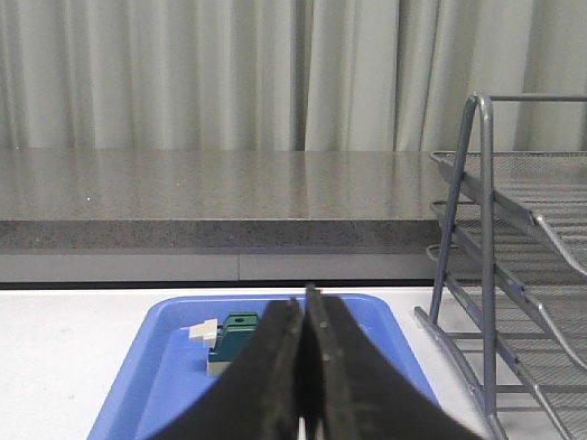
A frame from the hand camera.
For my depth test, please say which of point (140,83) and the blue tray @ (169,389) is the farther object.

point (140,83)

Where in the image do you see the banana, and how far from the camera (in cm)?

no banana in this image

